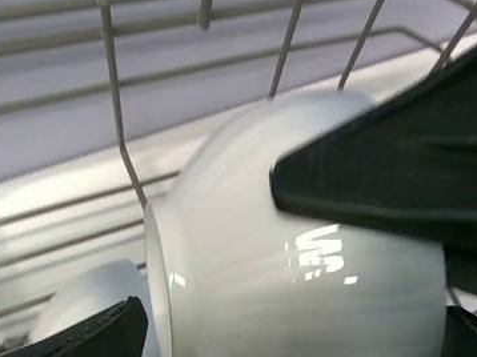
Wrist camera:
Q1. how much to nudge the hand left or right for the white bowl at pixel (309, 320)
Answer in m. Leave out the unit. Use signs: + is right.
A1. +0.006

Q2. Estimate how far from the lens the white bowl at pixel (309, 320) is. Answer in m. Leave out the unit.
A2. 0.123

